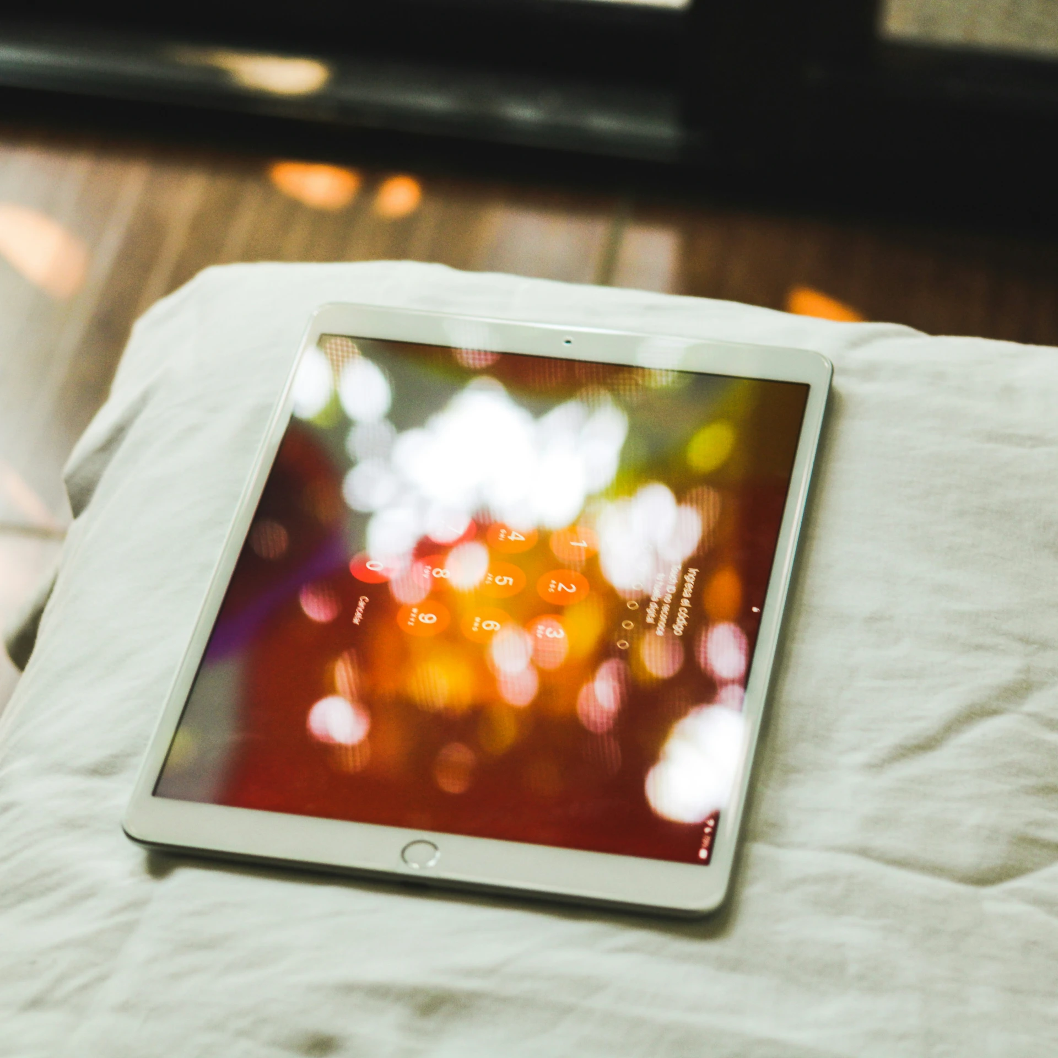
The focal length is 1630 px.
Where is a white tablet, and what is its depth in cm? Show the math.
Location: (495, 611)
Opposite edges: (151, 845), (829, 373)
Size in pixels = √((829 − 151)² + (845 − 373)²) = 826 px
True size ≈ 25.7 cm
Distance from the camera = focal length × true size / size in pixels = 1630 × 25.7 / 826 = 50.7 cm
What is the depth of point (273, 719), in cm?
49.6
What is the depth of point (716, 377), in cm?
54.5
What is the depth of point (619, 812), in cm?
47.2
